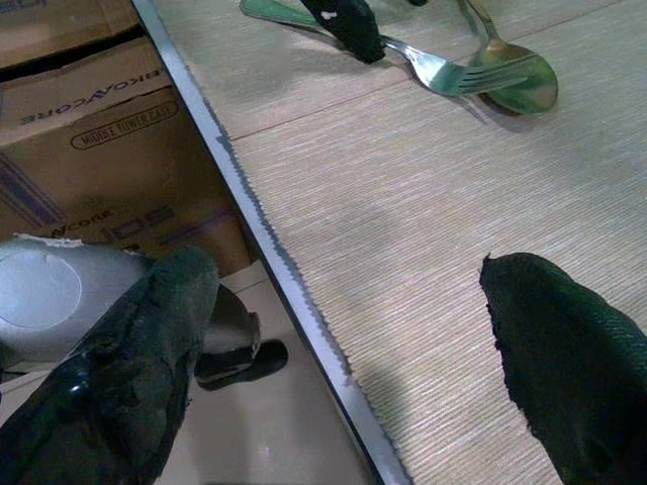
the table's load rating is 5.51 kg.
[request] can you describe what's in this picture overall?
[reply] a robot gripper with dark, worn fingertips is held over the edge of a table with a pale, finely striped surface. a fork and a spoon lie near the top, along with part of something dark. past the table edge there are brown boxes, a grey rounded object and a dark item on a light tiled floor.
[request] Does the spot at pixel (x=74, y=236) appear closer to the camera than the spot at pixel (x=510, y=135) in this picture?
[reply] no
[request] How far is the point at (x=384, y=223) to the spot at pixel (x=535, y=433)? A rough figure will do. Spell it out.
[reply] eleven centimetres
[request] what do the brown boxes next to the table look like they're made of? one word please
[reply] cardboard
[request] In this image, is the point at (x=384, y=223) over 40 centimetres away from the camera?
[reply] no
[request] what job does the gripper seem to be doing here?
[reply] probably picking up or sorting cutlery
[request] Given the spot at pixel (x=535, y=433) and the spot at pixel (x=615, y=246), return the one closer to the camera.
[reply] the spot at pixel (x=535, y=433)
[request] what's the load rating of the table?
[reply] 5.51 kg
